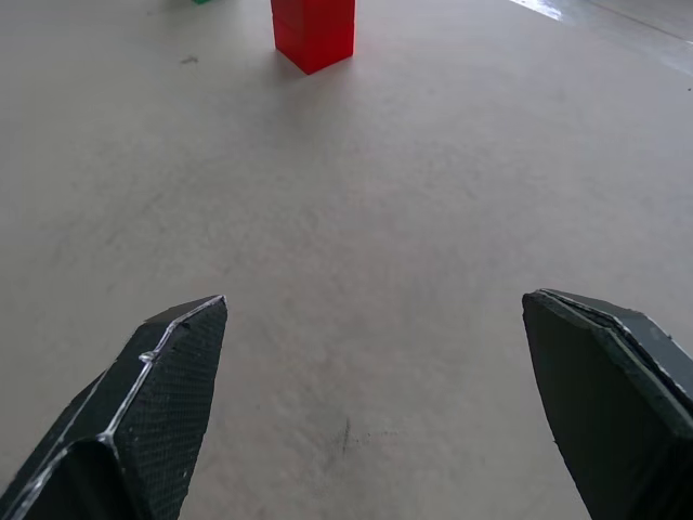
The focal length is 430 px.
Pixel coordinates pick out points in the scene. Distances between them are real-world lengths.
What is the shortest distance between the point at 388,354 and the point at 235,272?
6.2 cm

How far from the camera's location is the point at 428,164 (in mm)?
187

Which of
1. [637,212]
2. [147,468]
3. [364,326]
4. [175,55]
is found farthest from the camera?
[175,55]

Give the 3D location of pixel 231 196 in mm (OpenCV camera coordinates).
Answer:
(-45, -26, 175)

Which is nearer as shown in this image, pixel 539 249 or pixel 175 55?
pixel 539 249

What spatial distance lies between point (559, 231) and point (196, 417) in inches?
5.90

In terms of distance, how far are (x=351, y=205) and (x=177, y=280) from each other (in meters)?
0.07

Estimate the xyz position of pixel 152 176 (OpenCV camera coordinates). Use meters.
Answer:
(-0.079, -0.035, 0.179)

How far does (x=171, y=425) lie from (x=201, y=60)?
8.18 inches

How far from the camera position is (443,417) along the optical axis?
0.13 metres

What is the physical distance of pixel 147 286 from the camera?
0.497 feet

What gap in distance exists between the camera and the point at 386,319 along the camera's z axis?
14.6 cm

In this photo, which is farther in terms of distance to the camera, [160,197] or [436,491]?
[160,197]

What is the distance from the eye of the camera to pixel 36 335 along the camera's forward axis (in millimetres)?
140

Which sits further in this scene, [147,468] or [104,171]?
[104,171]

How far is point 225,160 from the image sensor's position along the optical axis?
0.19m

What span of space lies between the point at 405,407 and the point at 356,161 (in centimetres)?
10.6

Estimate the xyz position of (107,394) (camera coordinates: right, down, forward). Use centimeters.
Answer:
(-3.4, 2.0, 6.1)

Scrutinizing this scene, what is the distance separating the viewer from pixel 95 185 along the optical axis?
0.577 feet

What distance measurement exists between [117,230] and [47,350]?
1.96 inches

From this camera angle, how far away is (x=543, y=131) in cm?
20.1

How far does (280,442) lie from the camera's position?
12.4cm

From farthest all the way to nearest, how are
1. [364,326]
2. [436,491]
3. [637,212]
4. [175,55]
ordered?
[175,55] → [637,212] → [364,326] → [436,491]
